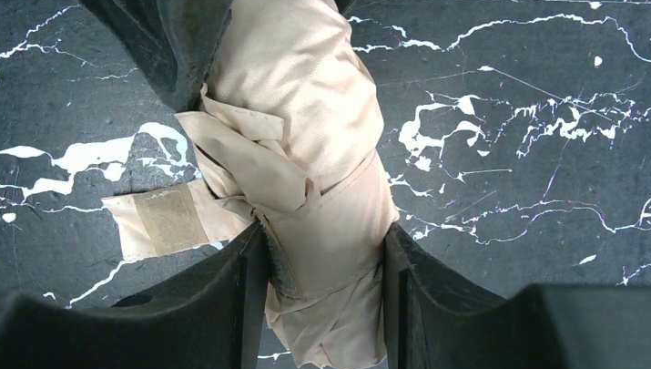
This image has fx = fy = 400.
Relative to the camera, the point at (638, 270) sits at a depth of 0.21m.
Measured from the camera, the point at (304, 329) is 0.13m away.
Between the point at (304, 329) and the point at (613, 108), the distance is 0.19m.
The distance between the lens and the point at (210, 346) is 0.08m.
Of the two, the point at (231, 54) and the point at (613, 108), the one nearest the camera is the point at (231, 54).
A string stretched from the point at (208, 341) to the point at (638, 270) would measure 0.23m.
